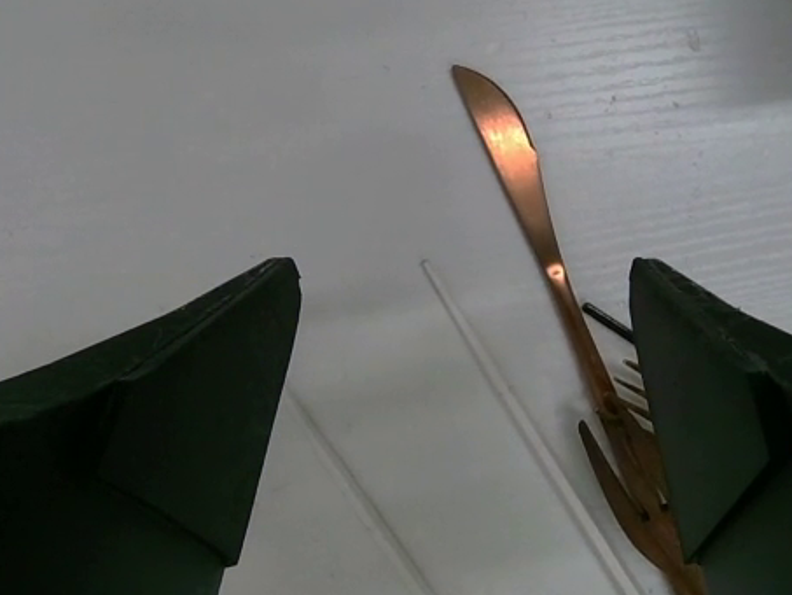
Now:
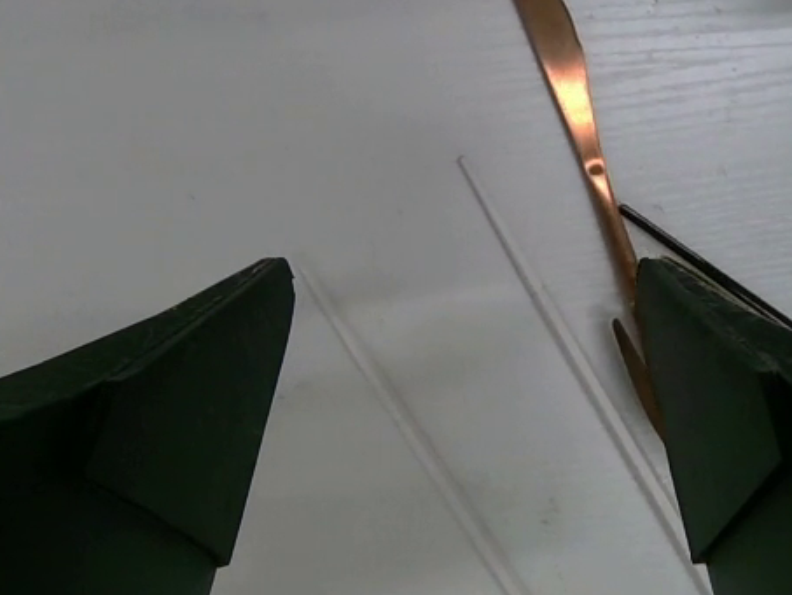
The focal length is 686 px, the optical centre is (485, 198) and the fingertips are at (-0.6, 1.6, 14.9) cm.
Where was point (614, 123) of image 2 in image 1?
[574, 222]
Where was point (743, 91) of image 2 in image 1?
[705, 185]
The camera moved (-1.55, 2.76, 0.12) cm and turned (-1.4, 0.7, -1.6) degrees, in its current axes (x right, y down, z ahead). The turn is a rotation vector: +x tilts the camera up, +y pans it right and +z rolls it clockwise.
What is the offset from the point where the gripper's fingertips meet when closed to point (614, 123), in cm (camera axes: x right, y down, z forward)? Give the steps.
In image 1: (574, 222)
Lens distortion: small
With the camera's turn undone = (574, 222) rotated by (1.4, -0.7, 1.6) degrees = (565, 208)
Parallax in y = 208 - 123 = 85 px
Pixels from centre = 208 - 198 = 10 px
Depth = (focal length × move down - pixels from centre × move ahead) / parallax = (686 × 2.76 - 10 × 0.12) / 85 = (1893.36 - 1.2) / 85 = 1892.16 / 85 = 22.3 cm
Right of the camera = (x - centre x) × depth / focal length = (614 - 485) × 22.3 / 686 = 4.2 cm
Down from the camera = (y - centre y) × depth / focal length = (123 - 198) × 22.3 / 686 = -2.4 cm
From the fingertips = (right, down, depth) - fingertips = (4.2, -2.4, 22.3) - (-0.6, 1.6, 14.9) = (4.8, -4.0, 7.4) cm
Would the fingertips close on that exact spot? no
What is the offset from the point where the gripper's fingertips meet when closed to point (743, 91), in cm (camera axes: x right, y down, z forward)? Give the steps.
In image 1: (705, 185)
Lens distortion: small
With the camera's turn undone = (705, 185) rotated by (1.4, -0.7, 1.6) degrees = (696, 174)
Parallax in y = 174 - 91 = 83 px
Pixels from centre = 174 - 198 = -24 px
Depth = (focal length × move down - pixels from centre × move ahead) / parallax = (686 × 2.76 - (-24) × 0.12) / 83 = (1893.36 - (-2.88)) / 83 = 1896.24 / 83 = 22.8 cm
Right of the camera = (x - centre x) × depth / focal length = (743 - 485) × 22.8 / 686 = 8.6 cm
Down from the camera = (y - centre y) × depth / focal length = (91 - 198) × 22.8 / 686 = -3.6 cm
From the fingertips = (right, down, depth) - fingertips = (8.6, -3.6, 22.8) - (-0.6, 1.6, 14.9) = (9.2, -5.2, 7.9) cm
Would the fingertips close on that exact spot? no
